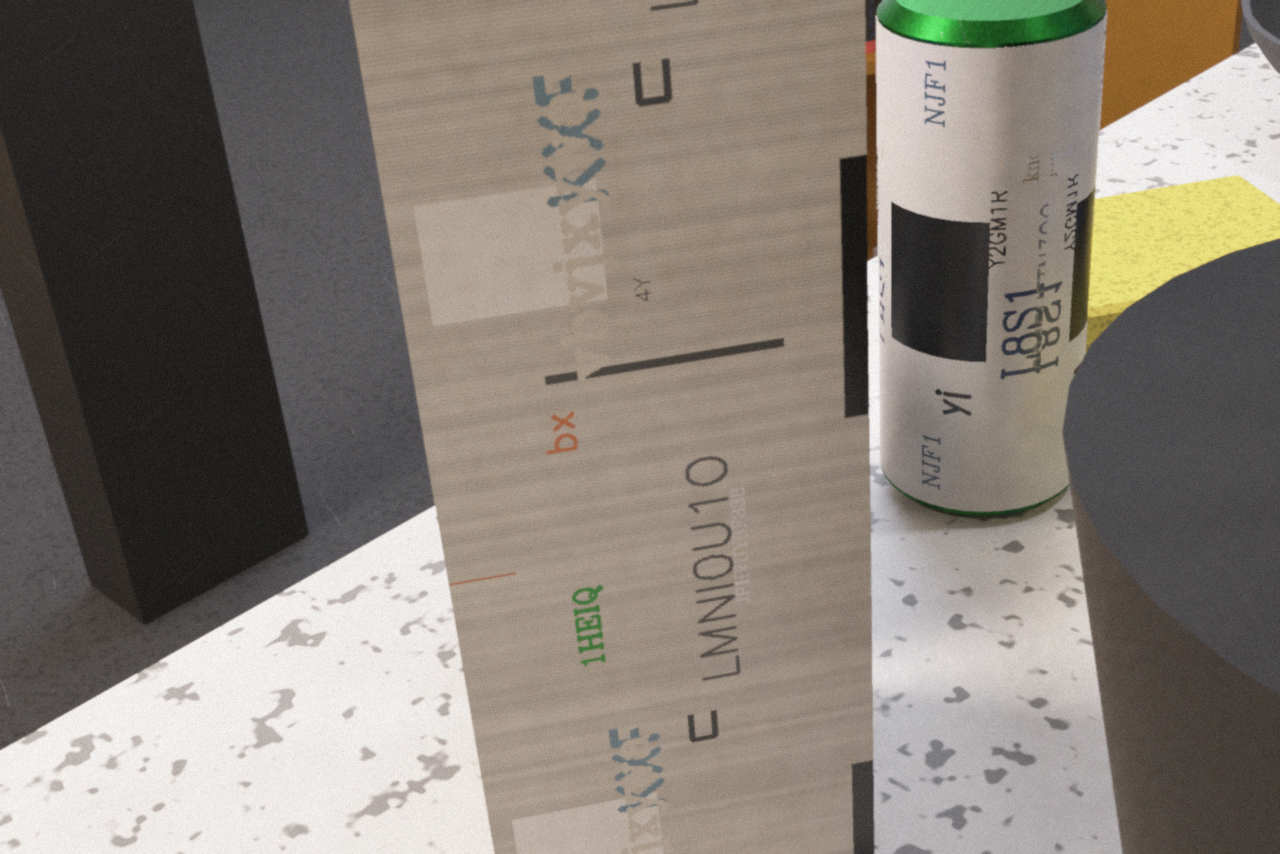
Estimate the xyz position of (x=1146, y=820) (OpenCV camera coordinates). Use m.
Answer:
(0.067, 0.052, 0.225)

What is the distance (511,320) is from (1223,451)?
0.102 meters

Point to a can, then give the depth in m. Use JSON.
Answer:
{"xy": [983, 243], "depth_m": 0.400}

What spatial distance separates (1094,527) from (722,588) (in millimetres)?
88

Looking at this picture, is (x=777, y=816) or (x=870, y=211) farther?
(x=870, y=211)

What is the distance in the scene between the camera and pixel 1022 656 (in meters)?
0.395

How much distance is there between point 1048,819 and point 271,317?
2.087 metres

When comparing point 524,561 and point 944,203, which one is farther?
point 944,203

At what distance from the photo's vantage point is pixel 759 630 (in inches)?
11.39

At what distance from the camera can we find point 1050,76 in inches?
14.96

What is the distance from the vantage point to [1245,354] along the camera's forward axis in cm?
24.0

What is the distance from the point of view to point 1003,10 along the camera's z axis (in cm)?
38.2

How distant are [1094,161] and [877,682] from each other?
134mm

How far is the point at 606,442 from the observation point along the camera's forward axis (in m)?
0.265

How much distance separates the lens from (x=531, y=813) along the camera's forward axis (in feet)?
0.984

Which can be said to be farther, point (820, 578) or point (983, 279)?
point (983, 279)

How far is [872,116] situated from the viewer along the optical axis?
7.396 feet

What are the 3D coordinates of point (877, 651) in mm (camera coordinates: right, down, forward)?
(56, 53, 401)
